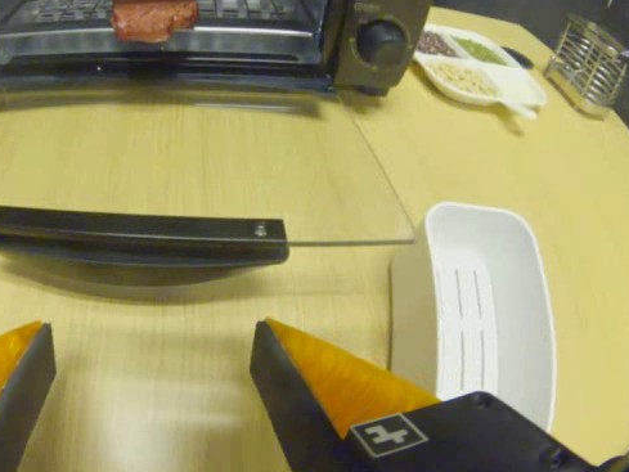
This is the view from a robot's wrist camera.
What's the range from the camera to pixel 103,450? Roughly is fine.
12cm

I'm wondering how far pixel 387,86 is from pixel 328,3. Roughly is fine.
9cm

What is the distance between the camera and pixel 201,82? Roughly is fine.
26cm

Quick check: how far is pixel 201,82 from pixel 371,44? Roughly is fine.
13cm

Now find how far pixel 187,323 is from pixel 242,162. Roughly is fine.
12cm

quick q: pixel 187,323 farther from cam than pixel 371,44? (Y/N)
N

